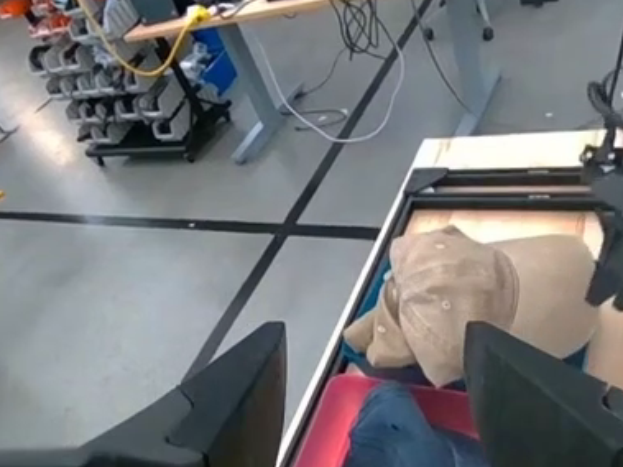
Distance of the tan hat from the gripper fingertips in cm? Number only.
44.4

